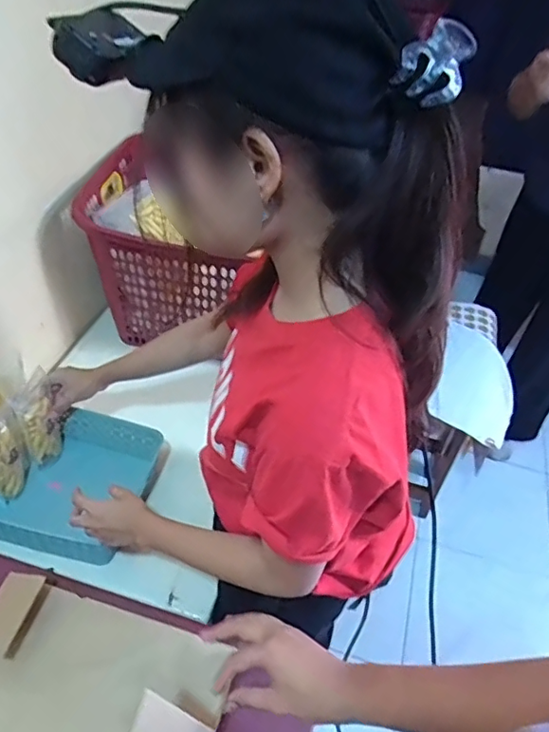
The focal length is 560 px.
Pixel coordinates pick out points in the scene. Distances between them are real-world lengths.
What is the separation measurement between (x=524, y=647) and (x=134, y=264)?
4.902 ft

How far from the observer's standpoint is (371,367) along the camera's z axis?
46.4cm

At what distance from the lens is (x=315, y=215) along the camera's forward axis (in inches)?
17.75

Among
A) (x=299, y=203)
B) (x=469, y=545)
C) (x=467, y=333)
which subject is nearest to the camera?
(x=299, y=203)

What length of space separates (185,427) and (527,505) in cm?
132.6

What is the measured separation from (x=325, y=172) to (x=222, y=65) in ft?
0.349

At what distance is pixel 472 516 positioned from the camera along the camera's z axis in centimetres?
178.1

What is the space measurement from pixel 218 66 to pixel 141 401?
0.807 metres

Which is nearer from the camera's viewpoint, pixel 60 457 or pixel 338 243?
pixel 338 243

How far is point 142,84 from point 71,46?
0.054m

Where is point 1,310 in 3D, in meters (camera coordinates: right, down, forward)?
(-0.478, -0.096, 0.985)

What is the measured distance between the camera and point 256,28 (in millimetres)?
356

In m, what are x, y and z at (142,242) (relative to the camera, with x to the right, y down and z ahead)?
(-0.229, -0.214, 0.983)

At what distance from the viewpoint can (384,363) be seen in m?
0.474

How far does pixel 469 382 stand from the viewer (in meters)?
1.689

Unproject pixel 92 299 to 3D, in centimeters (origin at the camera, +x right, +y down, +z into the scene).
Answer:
(-37.2, -13.5, 115.0)

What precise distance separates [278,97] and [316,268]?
0.455 feet

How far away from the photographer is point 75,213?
986mm

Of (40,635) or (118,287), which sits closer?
(40,635)

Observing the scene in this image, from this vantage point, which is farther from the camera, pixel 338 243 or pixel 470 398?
pixel 470 398

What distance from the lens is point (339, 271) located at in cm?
48.2

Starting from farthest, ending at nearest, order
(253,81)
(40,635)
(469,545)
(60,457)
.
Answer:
(469,545), (60,457), (40,635), (253,81)

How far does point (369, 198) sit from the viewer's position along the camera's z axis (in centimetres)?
45.1
